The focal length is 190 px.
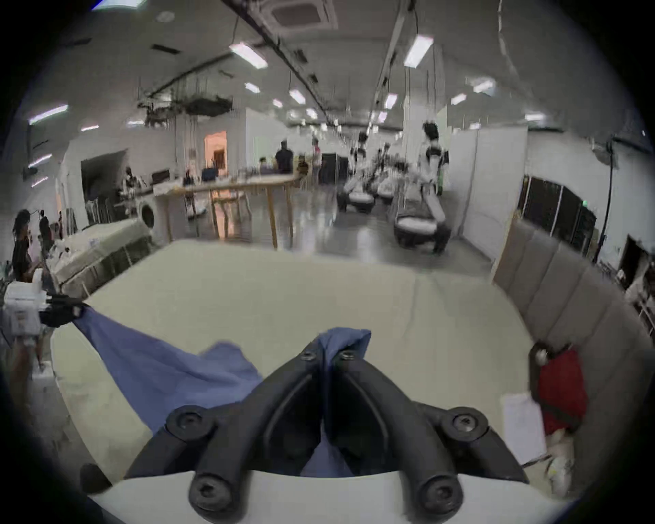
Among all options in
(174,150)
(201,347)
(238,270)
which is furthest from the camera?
(174,150)

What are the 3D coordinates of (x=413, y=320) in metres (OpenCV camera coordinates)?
(0.281, 0.188, 0.575)

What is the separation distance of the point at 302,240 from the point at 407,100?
5.186 meters

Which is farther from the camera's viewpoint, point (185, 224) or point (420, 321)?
point (185, 224)

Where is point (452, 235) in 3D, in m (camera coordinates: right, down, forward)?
(2.086, -0.443, 2.788)

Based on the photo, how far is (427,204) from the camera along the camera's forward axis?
2.062 m

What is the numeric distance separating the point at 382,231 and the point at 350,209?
0.998m

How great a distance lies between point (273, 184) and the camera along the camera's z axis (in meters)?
1.573

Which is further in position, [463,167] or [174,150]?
[174,150]

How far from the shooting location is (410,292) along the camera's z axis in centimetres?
70.7

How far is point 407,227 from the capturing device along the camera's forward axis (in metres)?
2.116

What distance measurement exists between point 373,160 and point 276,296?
3456 millimetres

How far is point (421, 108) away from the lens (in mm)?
3801

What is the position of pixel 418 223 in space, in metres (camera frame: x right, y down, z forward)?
(1.065, -0.454, 2.076)

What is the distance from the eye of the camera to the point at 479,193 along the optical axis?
210.6 centimetres

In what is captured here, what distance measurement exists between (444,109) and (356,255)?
2.895 meters

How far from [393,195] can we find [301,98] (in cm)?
528.0

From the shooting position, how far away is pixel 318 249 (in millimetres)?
2160

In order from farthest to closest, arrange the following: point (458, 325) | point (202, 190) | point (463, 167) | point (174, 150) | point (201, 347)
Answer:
1. point (174, 150)
2. point (463, 167)
3. point (202, 190)
4. point (458, 325)
5. point (201, 347)

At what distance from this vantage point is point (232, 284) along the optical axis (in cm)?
70.9

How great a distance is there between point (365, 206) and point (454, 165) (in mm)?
1843

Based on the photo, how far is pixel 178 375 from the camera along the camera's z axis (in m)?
0.320

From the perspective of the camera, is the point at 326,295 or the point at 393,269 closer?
the point at 326,295
